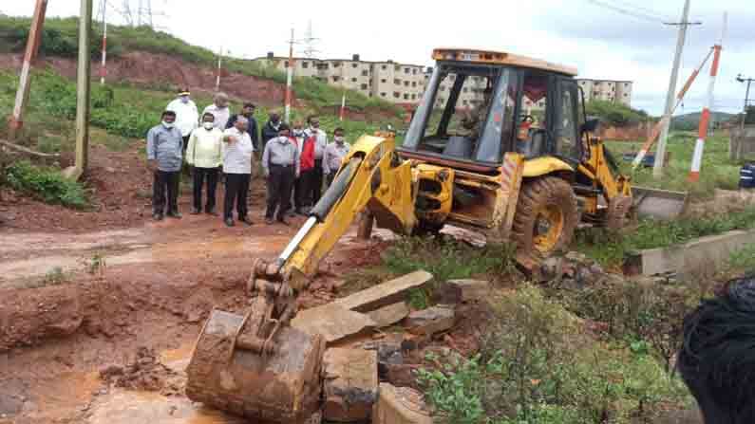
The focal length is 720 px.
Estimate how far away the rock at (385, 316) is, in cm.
654.3
